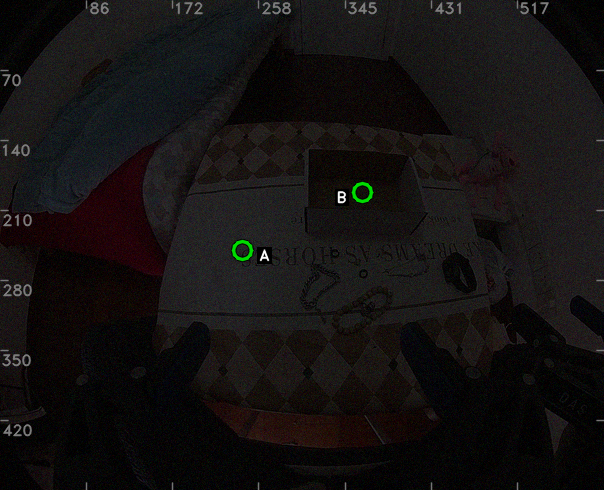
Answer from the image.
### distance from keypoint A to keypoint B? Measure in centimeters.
23 centimeters

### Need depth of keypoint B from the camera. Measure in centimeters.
39 centimeters

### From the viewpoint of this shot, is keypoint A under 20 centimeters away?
nope

